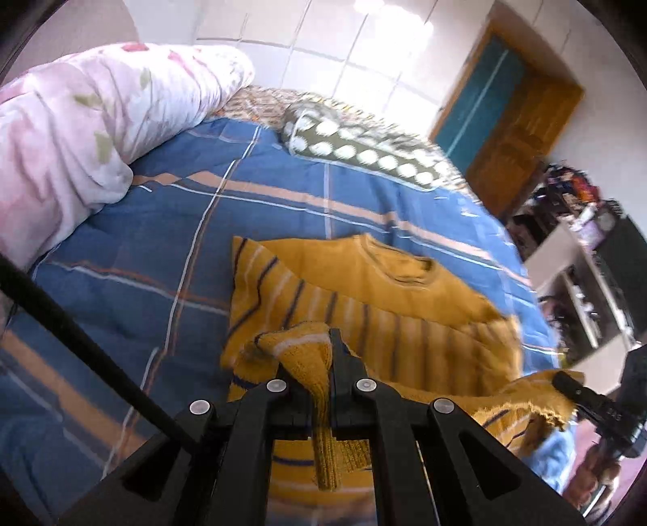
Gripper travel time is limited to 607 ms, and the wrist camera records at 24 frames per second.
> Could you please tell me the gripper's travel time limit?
607 ms
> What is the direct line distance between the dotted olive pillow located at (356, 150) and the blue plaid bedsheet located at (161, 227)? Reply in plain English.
Straight-line distance, the dotted olive pillow located at (356, 150) to the blue plaid bedsheet located at (161, 227): 424 millimeters.
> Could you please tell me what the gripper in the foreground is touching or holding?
A striped sweater
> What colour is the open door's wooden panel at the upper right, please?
Brown
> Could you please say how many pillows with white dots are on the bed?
One
